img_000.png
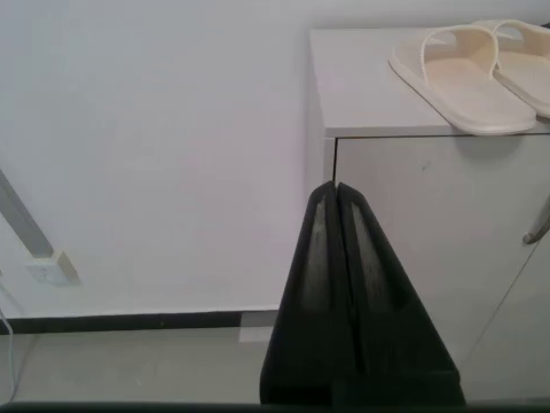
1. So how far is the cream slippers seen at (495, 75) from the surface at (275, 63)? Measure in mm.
293
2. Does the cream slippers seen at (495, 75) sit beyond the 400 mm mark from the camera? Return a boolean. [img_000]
False
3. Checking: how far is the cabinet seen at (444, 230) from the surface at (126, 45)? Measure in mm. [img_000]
461
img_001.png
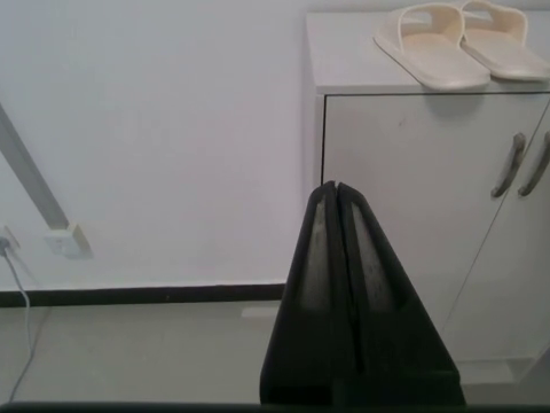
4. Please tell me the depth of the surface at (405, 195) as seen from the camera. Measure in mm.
440
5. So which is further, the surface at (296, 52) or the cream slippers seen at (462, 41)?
surface at (296, 52)
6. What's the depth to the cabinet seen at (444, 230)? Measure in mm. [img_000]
375
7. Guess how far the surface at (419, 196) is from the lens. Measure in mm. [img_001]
441
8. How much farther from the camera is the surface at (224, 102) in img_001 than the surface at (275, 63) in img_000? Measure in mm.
114
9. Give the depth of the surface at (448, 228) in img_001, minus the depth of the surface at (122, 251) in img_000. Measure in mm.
-263
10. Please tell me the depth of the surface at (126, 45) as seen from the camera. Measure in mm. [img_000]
512
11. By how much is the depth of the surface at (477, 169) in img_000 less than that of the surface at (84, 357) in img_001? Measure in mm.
556
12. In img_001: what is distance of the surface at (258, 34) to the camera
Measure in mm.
576
